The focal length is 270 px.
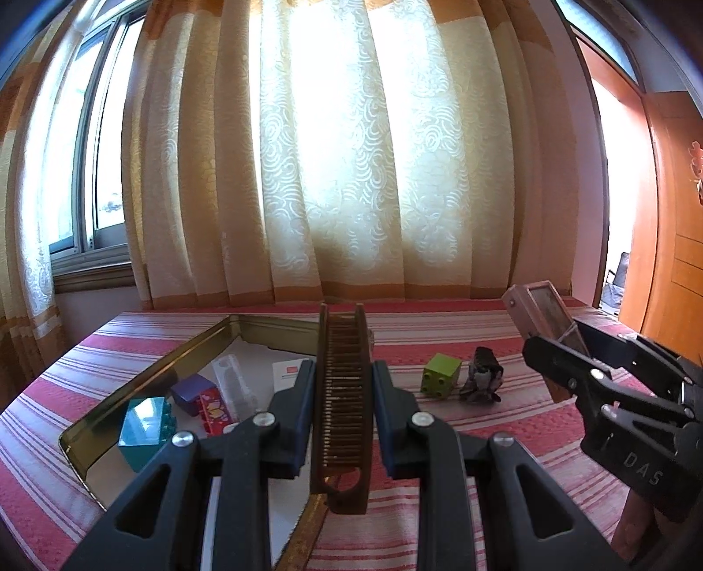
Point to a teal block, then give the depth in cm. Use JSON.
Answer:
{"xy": [142, 433], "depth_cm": 13.4}

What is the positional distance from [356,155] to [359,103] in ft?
0.332

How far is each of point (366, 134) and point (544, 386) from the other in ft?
1.515

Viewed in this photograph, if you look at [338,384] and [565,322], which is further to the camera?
[565,322]

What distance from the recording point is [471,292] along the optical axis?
1.816ft

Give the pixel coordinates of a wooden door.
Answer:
(673, 219)

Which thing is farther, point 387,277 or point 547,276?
point 547,276

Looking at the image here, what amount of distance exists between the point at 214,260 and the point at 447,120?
0.513 metres

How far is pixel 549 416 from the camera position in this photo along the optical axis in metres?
0.199

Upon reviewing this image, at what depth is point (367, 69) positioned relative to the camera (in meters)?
0.368

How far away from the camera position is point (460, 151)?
433mm

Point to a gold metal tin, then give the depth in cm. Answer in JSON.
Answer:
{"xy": [144, 378], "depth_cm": 19.0}

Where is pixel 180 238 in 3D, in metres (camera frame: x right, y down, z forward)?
(-0.326, -0.094, 0.437)

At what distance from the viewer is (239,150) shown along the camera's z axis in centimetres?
39.7

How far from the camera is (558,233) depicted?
512 millimetres

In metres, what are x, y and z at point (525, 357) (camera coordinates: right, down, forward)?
(0.095, 0.038, 0.120)

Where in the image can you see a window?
[95, 175]

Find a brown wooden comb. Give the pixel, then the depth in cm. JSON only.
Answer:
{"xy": [341, 396], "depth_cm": 10.2}

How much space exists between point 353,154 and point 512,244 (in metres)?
0.389

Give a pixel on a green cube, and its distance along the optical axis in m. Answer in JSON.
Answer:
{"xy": [440, 376], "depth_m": 0.248}

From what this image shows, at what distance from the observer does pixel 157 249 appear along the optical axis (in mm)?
441

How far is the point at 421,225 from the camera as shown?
499 mm

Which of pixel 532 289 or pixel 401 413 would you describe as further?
pixel 532 289
